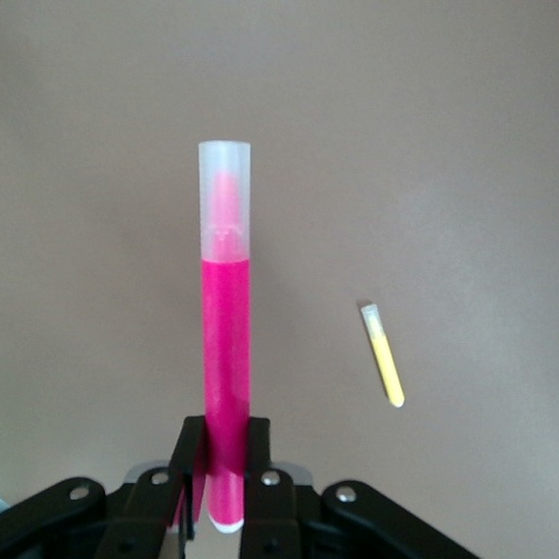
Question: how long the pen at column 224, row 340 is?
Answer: 4.9 inches

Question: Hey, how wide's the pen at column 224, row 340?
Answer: 0.6 inches

